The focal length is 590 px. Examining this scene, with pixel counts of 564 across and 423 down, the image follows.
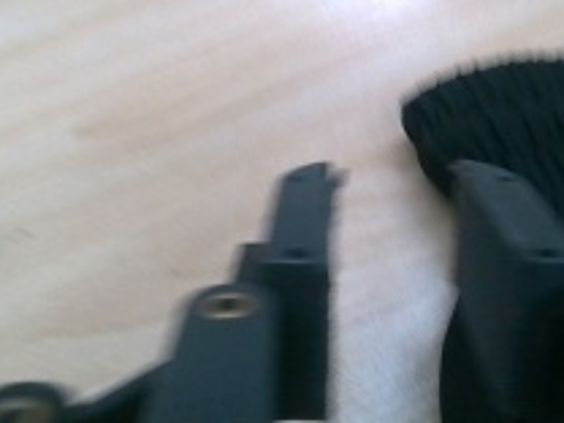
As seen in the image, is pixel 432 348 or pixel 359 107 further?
pixel 359 107

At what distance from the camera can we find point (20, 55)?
20.0cm

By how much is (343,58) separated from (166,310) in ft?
0.32

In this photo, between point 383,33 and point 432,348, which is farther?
point 383,33

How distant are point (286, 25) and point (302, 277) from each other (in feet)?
0.45

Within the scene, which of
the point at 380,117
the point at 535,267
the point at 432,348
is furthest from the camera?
the point at 380,117

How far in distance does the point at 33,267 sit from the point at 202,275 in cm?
4.4

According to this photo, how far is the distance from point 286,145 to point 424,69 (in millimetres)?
54

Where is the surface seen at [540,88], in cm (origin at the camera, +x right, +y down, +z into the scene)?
(7.7, -3.7, 16.7)

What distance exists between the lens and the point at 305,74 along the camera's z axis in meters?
0.19

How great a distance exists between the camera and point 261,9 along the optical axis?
204 mm

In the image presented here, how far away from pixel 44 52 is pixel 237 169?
8.2 cm

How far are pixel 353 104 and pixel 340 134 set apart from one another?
0.041ft

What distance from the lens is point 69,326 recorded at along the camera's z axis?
0.15 m

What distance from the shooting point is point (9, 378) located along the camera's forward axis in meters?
0.15

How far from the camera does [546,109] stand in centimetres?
16.2

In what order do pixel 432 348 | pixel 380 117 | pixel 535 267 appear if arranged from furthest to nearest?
pixel 380 117, pixel 432 348, pixel 535 267

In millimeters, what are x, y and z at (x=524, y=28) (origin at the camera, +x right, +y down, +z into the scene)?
(84, -63, 193)

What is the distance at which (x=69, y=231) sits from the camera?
0.17m

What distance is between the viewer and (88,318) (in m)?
0.15

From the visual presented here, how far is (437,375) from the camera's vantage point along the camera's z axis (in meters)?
0.14

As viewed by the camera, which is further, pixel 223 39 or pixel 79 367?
pixel 223 39

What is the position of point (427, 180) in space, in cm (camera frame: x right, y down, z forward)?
(4.2, -0.9, 16.6)
